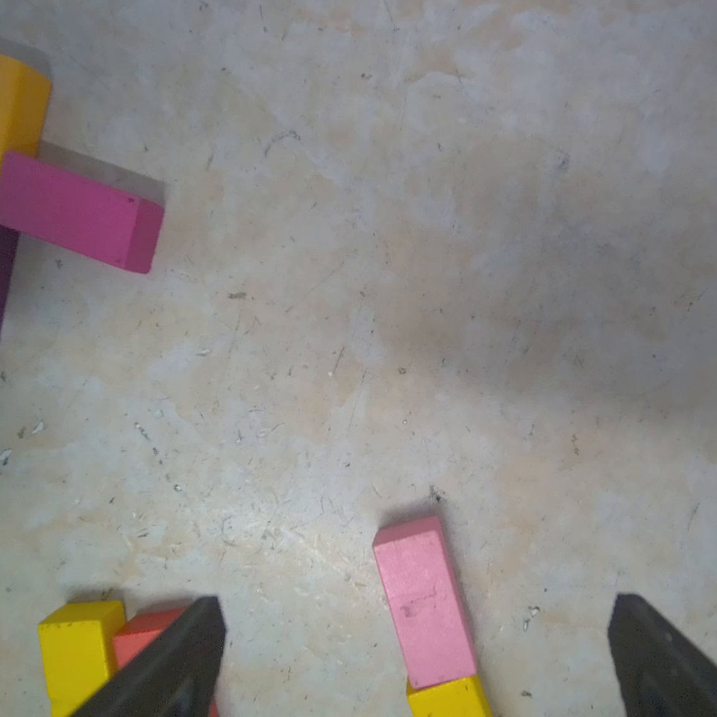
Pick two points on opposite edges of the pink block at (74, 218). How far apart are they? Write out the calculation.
Real size ≈ 2.7 cm
Endpoints: (64, 247), (88, 179)
Size in pixels = √((88 − 64)² + (247 − 179)²) = 72 px
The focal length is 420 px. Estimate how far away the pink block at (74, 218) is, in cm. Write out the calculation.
Depth = focal length × real size ÷ size in pixels = 420 × 2.7 ÷ 72 = 15.8 cm
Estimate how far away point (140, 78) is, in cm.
17.6
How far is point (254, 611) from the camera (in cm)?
19.0
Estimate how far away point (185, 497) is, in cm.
18.8
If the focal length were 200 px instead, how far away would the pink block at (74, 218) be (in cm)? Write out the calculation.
Depth = focal length × real size ÷ size in pixels = 200 × 2.7 ÷ 72 = 7.5 cm
